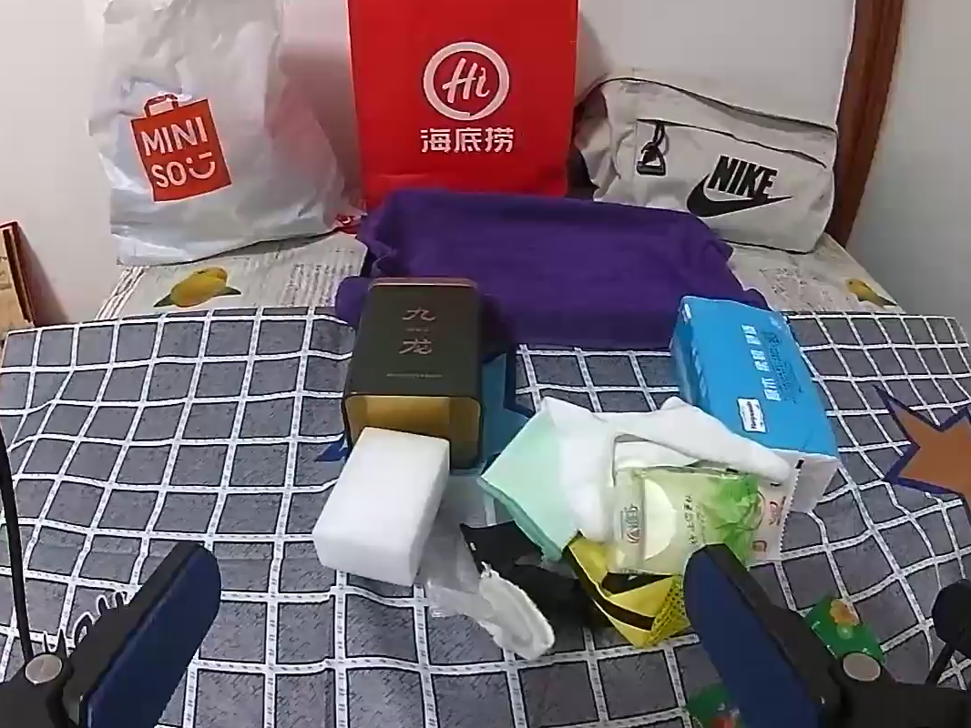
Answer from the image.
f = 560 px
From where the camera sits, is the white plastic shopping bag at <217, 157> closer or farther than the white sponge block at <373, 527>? farther
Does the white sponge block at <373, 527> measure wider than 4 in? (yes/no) no
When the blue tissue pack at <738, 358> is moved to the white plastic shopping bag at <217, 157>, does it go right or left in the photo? left
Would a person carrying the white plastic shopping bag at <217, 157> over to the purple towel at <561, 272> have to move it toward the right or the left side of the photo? right
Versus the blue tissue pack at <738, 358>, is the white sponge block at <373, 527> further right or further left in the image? left
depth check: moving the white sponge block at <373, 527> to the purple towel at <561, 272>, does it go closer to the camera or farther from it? farther
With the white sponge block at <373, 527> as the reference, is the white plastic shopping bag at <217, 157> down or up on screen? up
